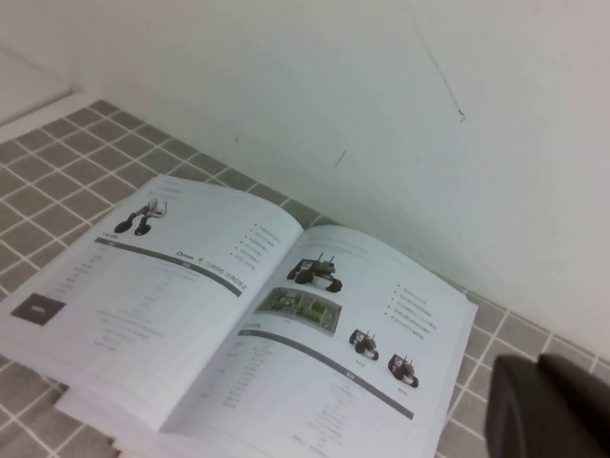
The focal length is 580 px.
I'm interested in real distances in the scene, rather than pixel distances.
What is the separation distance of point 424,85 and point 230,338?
0.975 feet

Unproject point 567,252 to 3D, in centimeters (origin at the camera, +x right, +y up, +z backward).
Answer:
(25.5, -1.0, -56.2)

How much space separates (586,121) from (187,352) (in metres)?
0.391

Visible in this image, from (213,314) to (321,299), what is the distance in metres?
0.105

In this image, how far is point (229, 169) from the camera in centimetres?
75.6

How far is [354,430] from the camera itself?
479mm

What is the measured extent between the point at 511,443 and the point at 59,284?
54.7 centimetres

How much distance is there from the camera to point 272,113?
67.2 centimetres

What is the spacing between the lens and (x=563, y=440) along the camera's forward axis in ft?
0.278

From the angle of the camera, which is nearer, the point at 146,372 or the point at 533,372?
the point at 533,372

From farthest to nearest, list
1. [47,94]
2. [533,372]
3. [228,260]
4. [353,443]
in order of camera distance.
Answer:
[47,94]
[228,260]
[353,443]
[533,372]

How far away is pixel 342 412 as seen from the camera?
0.485m

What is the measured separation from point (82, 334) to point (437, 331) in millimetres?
337

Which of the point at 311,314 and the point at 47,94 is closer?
the point at 311,314

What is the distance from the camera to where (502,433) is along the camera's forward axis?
0.107 metres

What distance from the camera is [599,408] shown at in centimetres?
9.3

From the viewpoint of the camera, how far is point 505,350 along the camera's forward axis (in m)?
0.601

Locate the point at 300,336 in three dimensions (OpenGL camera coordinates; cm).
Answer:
(-0.3, -8.6, -52.6)

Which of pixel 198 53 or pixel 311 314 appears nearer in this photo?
pixel 311 314

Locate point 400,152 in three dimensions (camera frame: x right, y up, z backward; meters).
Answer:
(0.101, 0.093, -0.603)

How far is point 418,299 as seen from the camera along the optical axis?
59.8cm

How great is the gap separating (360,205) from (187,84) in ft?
0.870

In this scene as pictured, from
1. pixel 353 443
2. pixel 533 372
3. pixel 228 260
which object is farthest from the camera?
pixel 228 260
